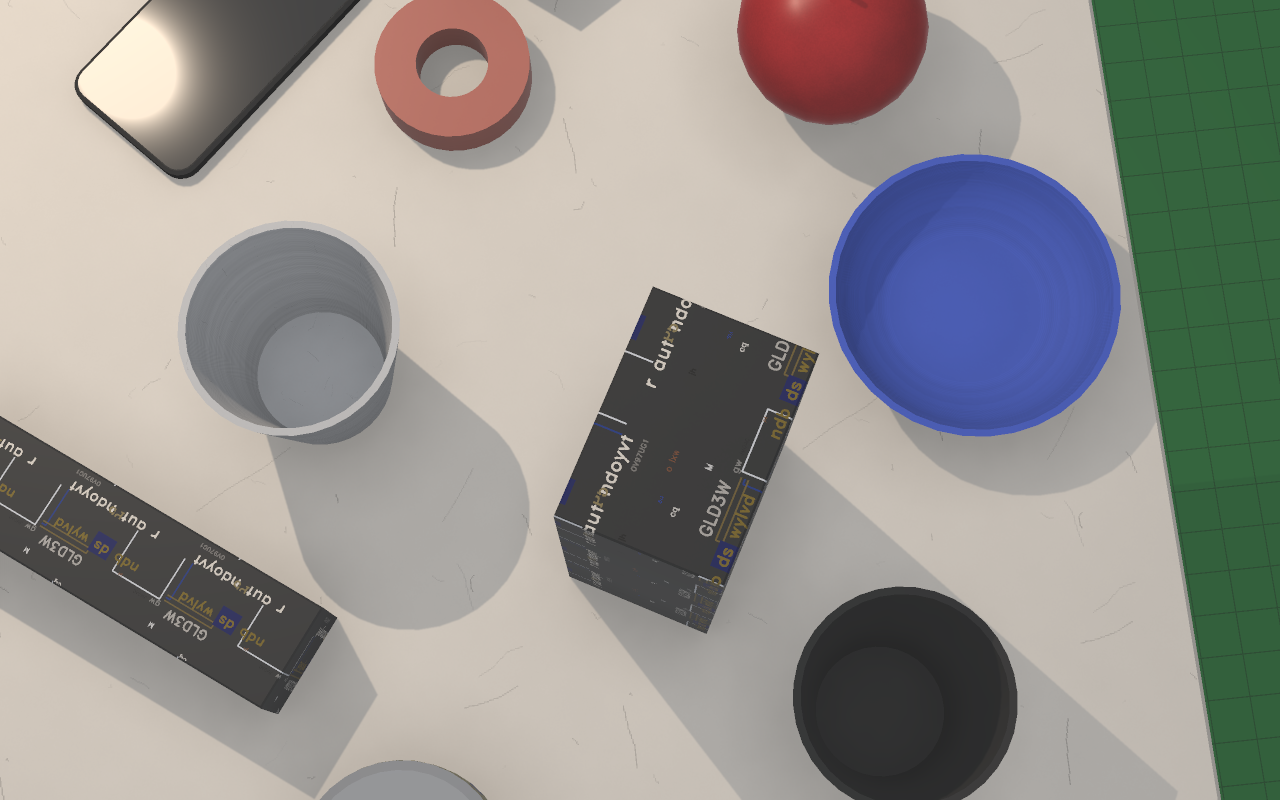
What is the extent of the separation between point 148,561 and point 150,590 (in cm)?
1.2

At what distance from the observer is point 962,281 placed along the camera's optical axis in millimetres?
876

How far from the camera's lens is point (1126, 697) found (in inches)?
33.15

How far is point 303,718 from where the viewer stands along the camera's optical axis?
0.840 metres

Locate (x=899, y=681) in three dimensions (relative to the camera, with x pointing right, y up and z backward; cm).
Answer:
(10.9, -11.8, -83.9)

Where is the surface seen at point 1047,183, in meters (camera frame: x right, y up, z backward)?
(0.175, 0.093, -0.859)

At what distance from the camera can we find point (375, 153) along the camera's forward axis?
2.926 feet

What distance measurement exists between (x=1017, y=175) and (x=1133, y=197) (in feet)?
3.114

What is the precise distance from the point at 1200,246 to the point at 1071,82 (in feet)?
2.985

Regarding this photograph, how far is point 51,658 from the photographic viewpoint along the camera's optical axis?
2.771 feet

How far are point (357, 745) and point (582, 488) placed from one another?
8.32 inches

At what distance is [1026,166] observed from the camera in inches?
33.87

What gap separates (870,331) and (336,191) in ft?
0.800

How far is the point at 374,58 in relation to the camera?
0.881 m

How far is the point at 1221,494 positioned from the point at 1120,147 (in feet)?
1.050

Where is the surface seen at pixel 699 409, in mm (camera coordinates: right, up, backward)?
(21, -3, -695)

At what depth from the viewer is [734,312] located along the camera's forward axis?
877 millimetres

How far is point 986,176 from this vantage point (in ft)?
2.846
